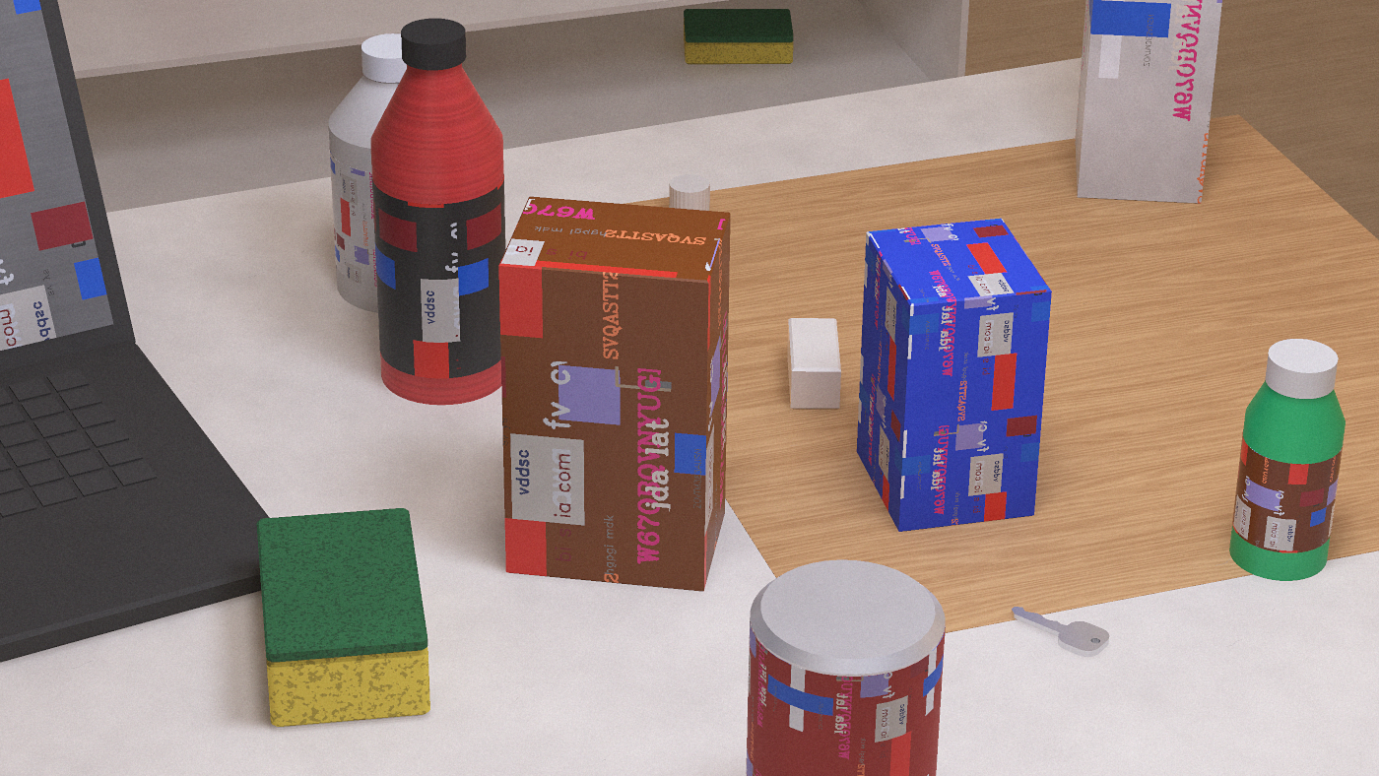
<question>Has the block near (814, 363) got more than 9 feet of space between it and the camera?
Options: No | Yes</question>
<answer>No</answer>
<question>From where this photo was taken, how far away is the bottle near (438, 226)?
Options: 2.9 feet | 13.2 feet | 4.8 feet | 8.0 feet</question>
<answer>4.8 feet</answer>
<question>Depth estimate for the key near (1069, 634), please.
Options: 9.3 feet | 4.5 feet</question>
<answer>4.5 feet</answer>
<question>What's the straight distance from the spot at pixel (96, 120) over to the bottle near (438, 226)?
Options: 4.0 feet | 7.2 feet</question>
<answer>4.0 feet</answer>
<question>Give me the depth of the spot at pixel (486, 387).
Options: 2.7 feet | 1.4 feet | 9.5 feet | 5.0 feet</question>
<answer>5.0 feet</answer>
